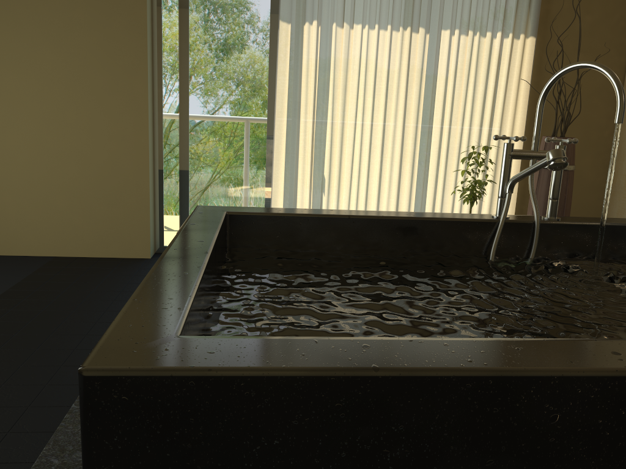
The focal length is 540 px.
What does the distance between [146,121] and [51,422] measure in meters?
2.27

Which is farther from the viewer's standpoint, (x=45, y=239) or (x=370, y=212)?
(x=45, y=239)

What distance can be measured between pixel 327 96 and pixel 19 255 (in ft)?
7.74

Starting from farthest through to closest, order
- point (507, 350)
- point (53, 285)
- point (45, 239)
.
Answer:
point (45, 239) > point (53, 285) > point (507, 350)

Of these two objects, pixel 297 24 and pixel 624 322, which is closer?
pixel 624 322

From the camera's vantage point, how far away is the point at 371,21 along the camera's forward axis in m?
3.55

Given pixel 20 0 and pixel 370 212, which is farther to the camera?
pixel 20 0

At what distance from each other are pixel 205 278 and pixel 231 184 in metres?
2.96

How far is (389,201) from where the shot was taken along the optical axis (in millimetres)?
3815

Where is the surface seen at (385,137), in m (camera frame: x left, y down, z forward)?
(-0.50, -0.61, 3.71)

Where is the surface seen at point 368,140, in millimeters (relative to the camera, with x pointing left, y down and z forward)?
(-385, -593, 3729)

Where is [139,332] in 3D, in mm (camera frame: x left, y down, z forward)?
(219, 134, 683)

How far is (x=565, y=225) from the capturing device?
1639mm

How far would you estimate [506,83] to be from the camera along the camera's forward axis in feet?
12.2

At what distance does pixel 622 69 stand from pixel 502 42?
0.92m

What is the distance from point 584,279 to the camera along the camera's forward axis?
1417mm

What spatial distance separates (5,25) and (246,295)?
3.18m

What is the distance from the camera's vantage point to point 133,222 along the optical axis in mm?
3727

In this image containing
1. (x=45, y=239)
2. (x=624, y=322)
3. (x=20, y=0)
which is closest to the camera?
(x=624, y=322)

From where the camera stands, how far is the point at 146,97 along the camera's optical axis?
3.57 meters

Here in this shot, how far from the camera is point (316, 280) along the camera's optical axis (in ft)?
4.33

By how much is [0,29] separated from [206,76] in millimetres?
1286

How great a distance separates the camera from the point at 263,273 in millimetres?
1353
